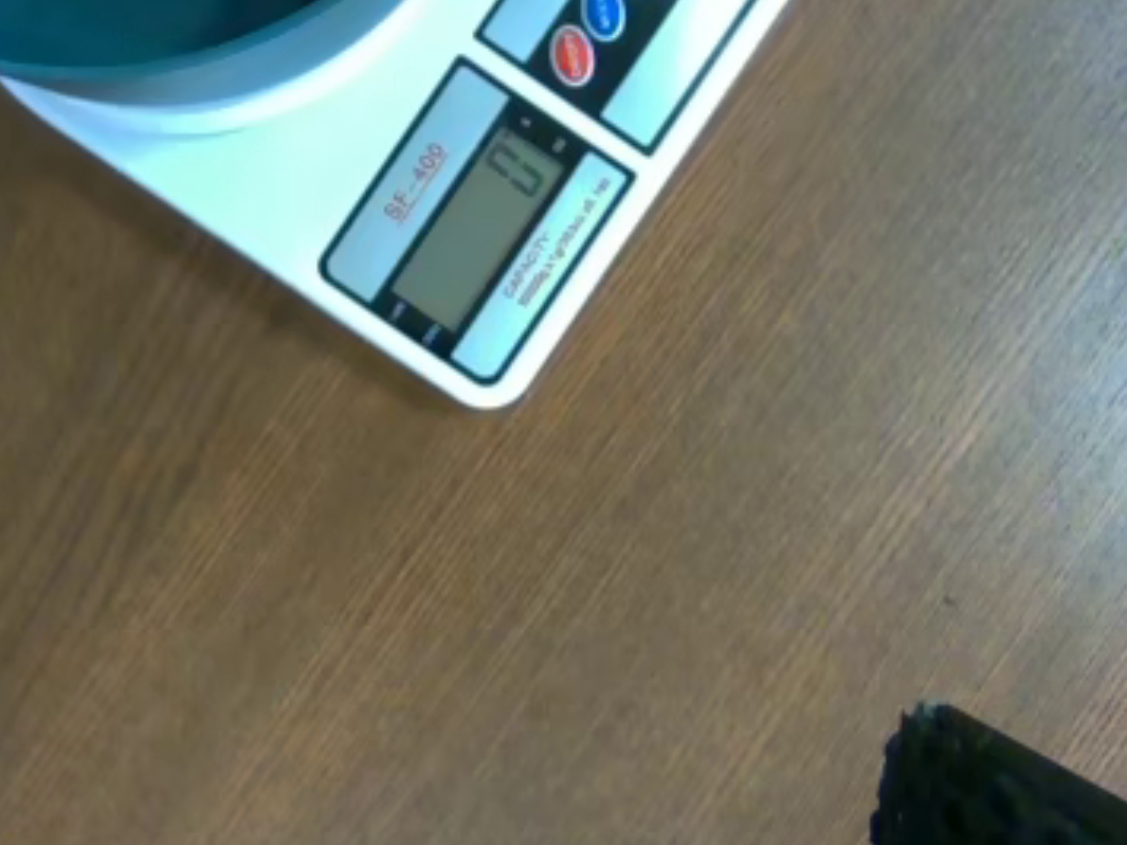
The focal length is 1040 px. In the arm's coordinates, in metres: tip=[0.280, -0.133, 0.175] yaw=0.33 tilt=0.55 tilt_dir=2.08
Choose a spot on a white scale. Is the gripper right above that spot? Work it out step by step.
White scale: at (439, 179)
Where the gripper would land: (495, 576)
Gap right in the picture: about -0.013 m
Gap up in the picture: about 0.103 m
Picture right, in the arm's axes = (cos(yaw), sin(yaw)) = (cos(0.33), sin(0.33)) = (0.946, 0.324)
Picture up, in the arm's axes = (-sin(yaw), cos(yaw)) = (-0.324, 0.946)
Move = gap right * picture right + gap up * picture up = -0.013 * (0.946, 0.324) + 0.103 * (-0.324, 0.946) = (-0.046, 0.093) m
Target = tip + move = (0.280, -0.133) + (-0.046, 0.093) = (0.234, -0.040) m
Distance to move = sqrt((-0.046)^2 + 0.093^2) = 0.104 m
Lined up (within 0.02 m)? 0.104 >= 0.02, so no
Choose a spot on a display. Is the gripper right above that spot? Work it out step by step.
Display: at (496, 201)
Where the gripper would land: (495, 576)
Gap right in the picture: about 0.000 m
Gap up in the picture: about 0.097 m
Picture right, in the arm's axes = (cos(yaw), sin(yaw)) = (cos(0.33), sin(0.33)) = (0.946, 0.324)
Picture up, in the arm's axes = (-sin(yaw), cos(yaw)) = (-0.324, 0.946)
Move = gap right * picture right + gap up * picture up = 0.000 * (0.946, 0.324) + 0.097 * (-0.324, 0.946) = (-0.031, 0.092) m
Target = tip + move = (0.280, -0.133) + (-0.031, 0.092) = (0.249, -0.041) m
Distance to move = sqrt((-0.031)^2 + 0.092^2) = 0.097 m
Lined up (within 0.02 m)? 0.097 >= 0.02, so no
